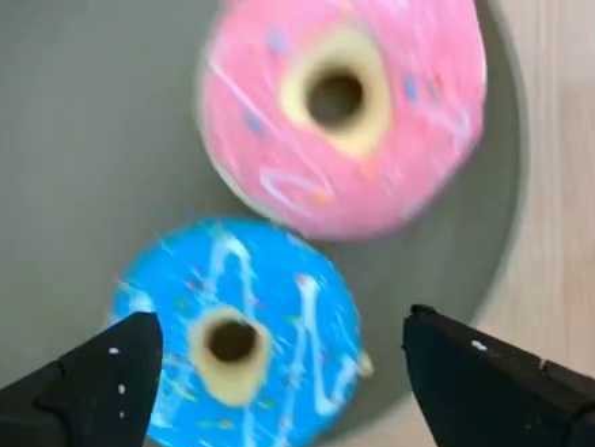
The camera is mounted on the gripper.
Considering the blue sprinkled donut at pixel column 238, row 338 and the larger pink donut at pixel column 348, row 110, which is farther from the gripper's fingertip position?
larger pink donut
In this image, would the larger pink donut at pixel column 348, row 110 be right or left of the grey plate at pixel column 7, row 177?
right
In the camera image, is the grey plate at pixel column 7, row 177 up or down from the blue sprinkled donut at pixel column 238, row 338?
up
